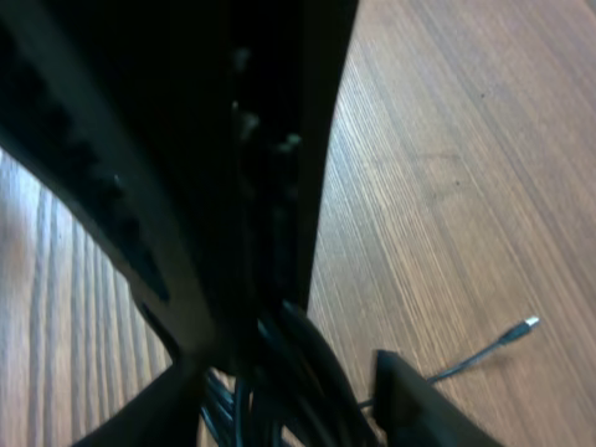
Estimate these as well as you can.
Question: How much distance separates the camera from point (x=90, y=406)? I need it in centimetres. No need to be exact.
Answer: 23 centimeters or so.

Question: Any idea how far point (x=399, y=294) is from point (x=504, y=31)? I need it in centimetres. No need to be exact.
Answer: approx 35 centimeters

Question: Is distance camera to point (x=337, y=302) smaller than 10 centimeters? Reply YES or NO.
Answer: NO

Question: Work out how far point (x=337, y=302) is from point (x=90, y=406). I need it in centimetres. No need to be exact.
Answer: I get 16 centimeters.

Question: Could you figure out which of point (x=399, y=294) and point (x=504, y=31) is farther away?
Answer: That's point (x=504, y=31).

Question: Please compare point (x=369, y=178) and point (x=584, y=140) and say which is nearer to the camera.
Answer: Closer: point (x=369, y=178)

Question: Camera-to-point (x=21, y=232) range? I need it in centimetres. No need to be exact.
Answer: The camera is 26 centimeters from point (x=21, y=232).

